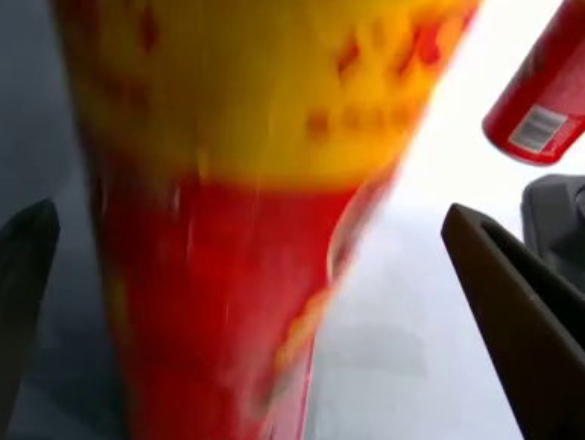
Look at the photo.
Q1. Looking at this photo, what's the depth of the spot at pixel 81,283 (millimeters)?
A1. 245

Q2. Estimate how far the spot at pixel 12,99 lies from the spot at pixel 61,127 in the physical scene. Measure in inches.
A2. 1.9

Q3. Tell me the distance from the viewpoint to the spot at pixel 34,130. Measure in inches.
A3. 12.3

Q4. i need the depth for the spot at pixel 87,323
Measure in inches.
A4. 9.1

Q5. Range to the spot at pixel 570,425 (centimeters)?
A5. 8.8

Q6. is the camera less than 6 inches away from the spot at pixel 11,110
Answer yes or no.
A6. No

